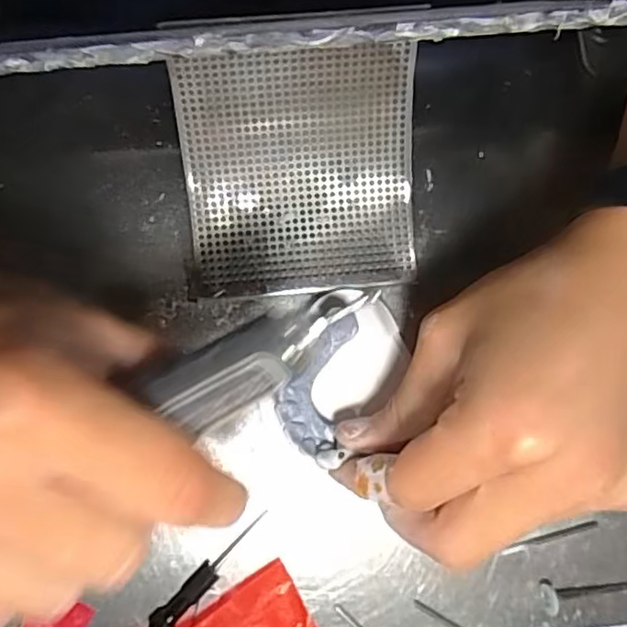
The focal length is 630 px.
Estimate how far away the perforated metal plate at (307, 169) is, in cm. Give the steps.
Edges: (290, 46), (290, 293)
Physical size ≈ 10.6 cm
Apparent size = 293 − 46 = 247 px
Distance from the camera = focal length × physical size ÷ apparent size = 630 × 10.6 ÷ 247 = 27.0 cm
